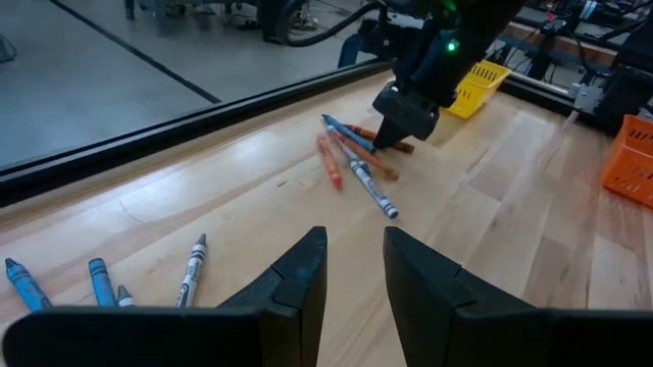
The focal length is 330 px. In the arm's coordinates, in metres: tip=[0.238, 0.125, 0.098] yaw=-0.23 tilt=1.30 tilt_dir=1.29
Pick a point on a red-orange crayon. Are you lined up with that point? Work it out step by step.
Red-orange crayon: pixel (328, 157)
Where the gripper would land if it went straight down: below the picture
Error right in the picture: about 0.005 m
Error up in the picture: about 0.224 m
Picture right, in the arm's axes = (cos(yaw), sin(yaw)) = (cos(-0.23), sin(-0.23)) = (0.974, -0.228)
Picture up, in the arm's axes = (-sin(yaw), cos(yaw)) = (0.228, 0.974)
Move = error right * picture right + error up * picture up = 0.005 * (0.974, -0.228) + 0.224 * (0.228, 0.974) = (0.056, 0.217) m
Goal = tip + move = (0.238, 0.125) + (0.056, 0.217) = (0.294, 0.342) m
Length of the move = sqrt(0.056^2 + 0.217^2) = 0.224 m
Lined up (within 0.02 m)? 0.224 >= 0.02, so no
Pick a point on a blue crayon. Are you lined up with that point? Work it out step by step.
Blue crayon: pixel (103, 289)
Where the gripper would land if it went straight down: below the picture
Error right in the picture: about -0.127 m
Error up in the picture: about 0.041 m
Picture right, in the arm's axes = (cos(yaw), sin(yaw)) = (cos(-0.23), sin(-0.23)) = (0.974, -0.228)
Picture up, in the arm's axes = (-sin(yaw), cos(yaw)) = (0.228, 0.974)
Move = error right * picture right + error up * picture up = -0.127 * (0.974, -0.228) + 0.041 * (0.228, 0.974) = (-0.114, 0.069) m
Goal = tip + move = (0.238, 0.125) + (-0.114, 0.069) = (0.124, 0.194) m
Length of the move = sqrt((-0.114)^2 + 0.069^2) = 0.133 m
Lined up (within 0.02 m)? 0.133 >= 0.02, so no
